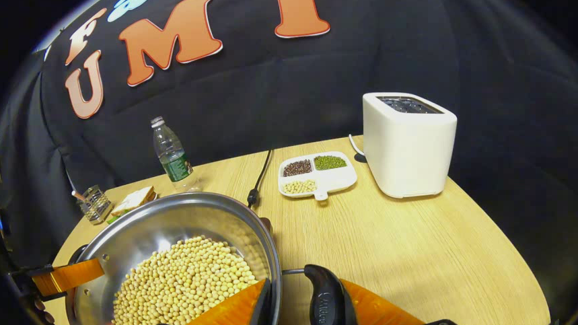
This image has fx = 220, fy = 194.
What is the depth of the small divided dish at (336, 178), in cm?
45.4
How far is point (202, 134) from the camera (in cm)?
63.6
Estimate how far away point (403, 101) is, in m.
0.34
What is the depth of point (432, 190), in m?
0.32
